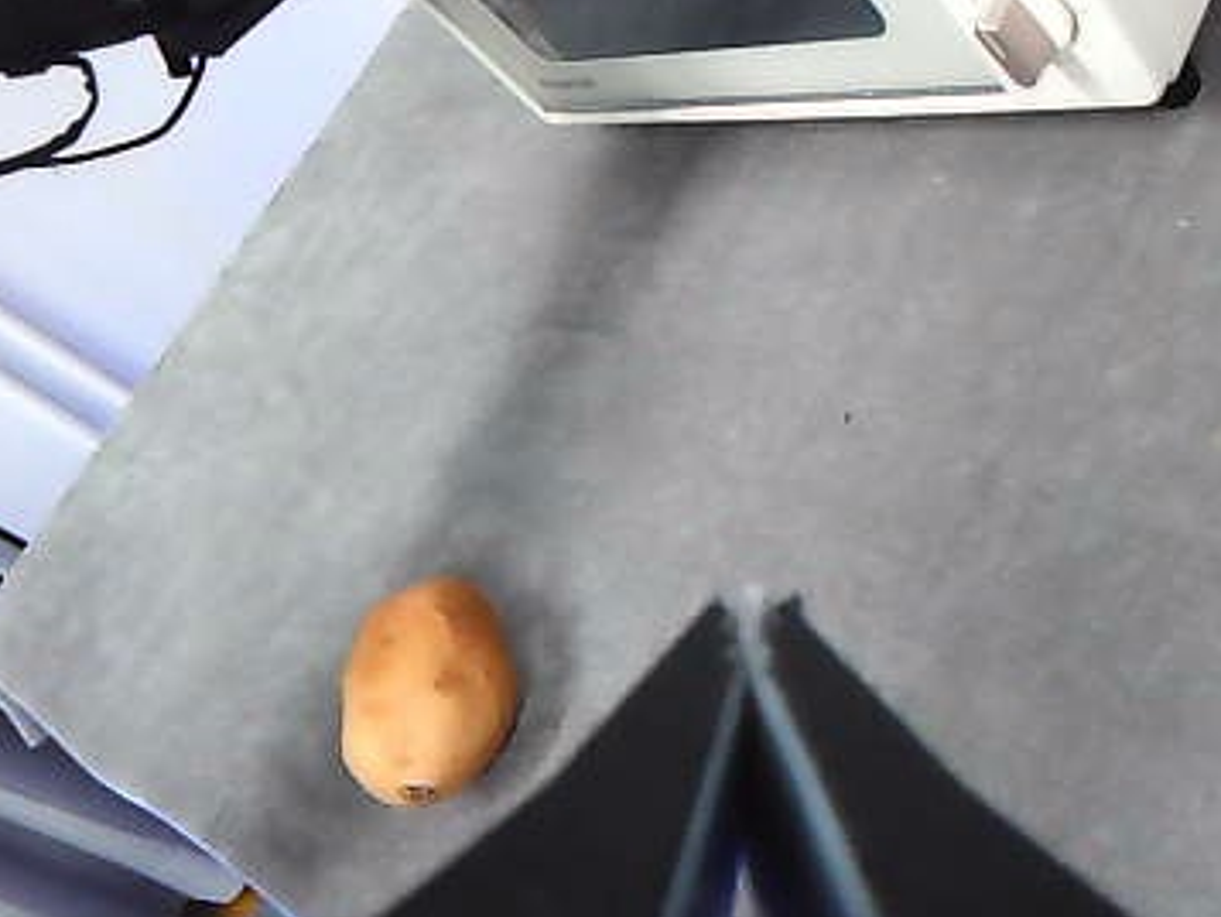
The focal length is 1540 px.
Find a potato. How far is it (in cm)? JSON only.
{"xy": [429, 686], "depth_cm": 56.2}
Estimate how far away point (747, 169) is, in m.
0.714
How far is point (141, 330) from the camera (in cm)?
163.2
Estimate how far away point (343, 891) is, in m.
0.604
